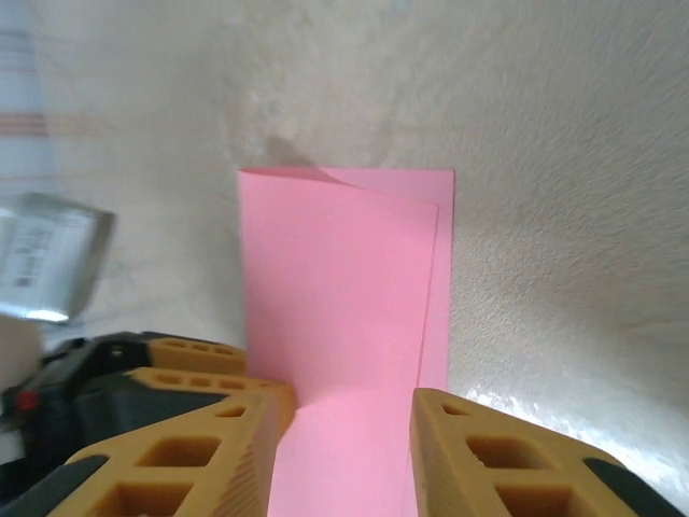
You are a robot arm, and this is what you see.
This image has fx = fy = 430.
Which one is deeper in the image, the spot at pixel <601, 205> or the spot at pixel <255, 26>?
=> spot at pixel <255, 26>
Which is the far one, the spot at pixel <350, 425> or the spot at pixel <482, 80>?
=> spot at pixel <350, 425>
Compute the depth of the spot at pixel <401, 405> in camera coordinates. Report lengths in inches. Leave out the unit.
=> 5.9
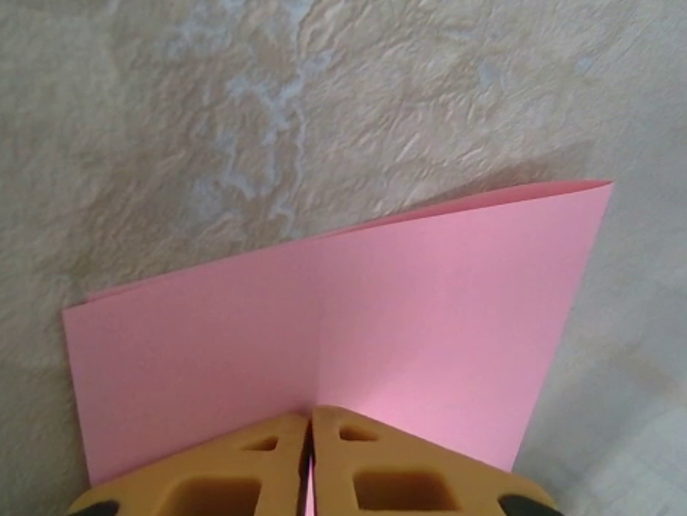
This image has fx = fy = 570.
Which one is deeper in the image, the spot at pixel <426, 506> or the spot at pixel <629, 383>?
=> spot at pixel <629, 383>
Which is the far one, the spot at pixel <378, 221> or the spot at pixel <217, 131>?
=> spot at pixel <378, 221>
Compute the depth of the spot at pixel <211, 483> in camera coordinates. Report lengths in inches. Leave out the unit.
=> 2.8
